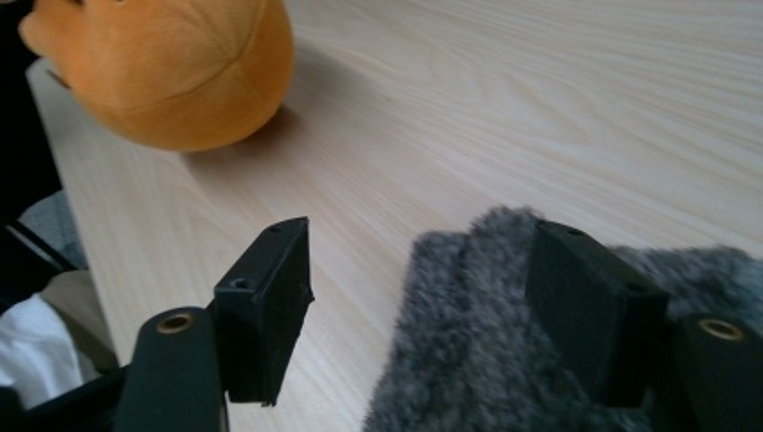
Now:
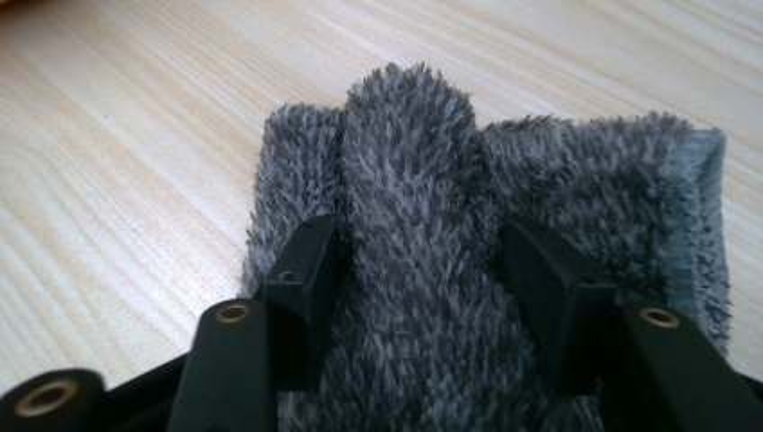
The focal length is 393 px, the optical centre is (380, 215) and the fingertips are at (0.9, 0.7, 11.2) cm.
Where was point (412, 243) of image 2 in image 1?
[514, 340]
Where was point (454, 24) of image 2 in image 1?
[548, 170]
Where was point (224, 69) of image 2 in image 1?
[375, 202]
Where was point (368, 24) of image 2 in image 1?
[481, 171]
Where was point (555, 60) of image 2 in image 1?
[635, 198]
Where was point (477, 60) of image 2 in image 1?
[567, 198]
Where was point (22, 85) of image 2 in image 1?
[252, 213]
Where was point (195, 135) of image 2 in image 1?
[354, 249]
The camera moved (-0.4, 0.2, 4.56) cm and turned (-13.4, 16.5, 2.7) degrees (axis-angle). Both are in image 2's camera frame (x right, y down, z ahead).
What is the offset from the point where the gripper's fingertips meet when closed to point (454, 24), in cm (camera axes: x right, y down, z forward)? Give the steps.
Same point in image 1: (548, 170)
Lens distortion: small
With the camera's turn undone = (548, 170) rotated by (13.4, -16.5, -2.7) degrees = (427, 74)
Disparity in y = 74 - 24 = 50 px
Pixels from centre = 74 - 215 = -141 px
Depth = (focal length * move down - pixels from centre * move ahead) / disparity = (393 * 0.2 - (-141) * 4.56) / 50 = (78.6 - (-642.96)) / 50 = 721.56 / 50 = 14.4 cm
Right of the camera = (x - centre x) * depth / focal length = (454 - 380) * 14.4 / 393 = 2.7 cm
Down from the camera = (y - centre y) * depth / focal length = (24 - 215) * 14.4 / 393 = -7.0 cm
From the fingertips = (right, down, depth) - fingertips = (2.7, -7.0, 14.4) - (0.9, 0.7, 11.2) = (1.8, -7.7, 3.2) cm
Between the fingers? no
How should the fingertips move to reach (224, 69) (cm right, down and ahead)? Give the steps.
Same point in image 1: (375, 202)
Lens distortion: small
With the camera's turn undone = (375, 202) rotated by (13.4, -16.5, -2.7) degrees = (252, 107)
Disparity in y = 107 - 69 = 38 px
Pixels from centre = 107 - 215 = -108 px
Depth = (focal length * move down - pixels from centre * move ahead) / disparity = (393 * 0.2 - (-108) * 4.56) / 38 = (78.6 - (-492.48)) / 38 = 571.08 / 38 = 15.0 cm
Right of the camera = (x - centre x) * depth / focal length = (224 - 380) * 15.0 / 393 = -6.0 cm
Down from the camera = (y - centre y) * depth / focal length = (69 - 215) * 15.0 / 393 = -5.6 cm
From the fingertips = (right, down, depth) - fingertips = (-6.0, -5.6, 15.0) - (0.9, 0.7, 11.2) = (-6.9, -6.3, 3.8) cm
Between the fingers? no
